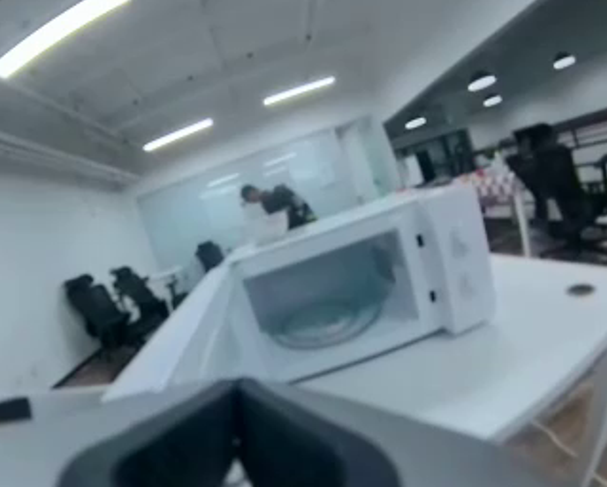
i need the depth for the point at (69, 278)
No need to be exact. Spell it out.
ten feet
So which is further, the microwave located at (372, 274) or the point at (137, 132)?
the point at (137, 132)
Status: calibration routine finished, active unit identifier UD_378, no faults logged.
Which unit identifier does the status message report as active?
UD_378
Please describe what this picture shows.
A dark gripper is positioned before a white appliance with an open front on a white surface, in a bright office with black chairs, ceiling lights and a person in the background.
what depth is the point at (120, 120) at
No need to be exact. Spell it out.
fourteen feet
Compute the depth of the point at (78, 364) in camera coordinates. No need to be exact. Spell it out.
nine feet
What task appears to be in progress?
The gripper appears to be operating or approaching an open microwave.
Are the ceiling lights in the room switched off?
No, they are lit.
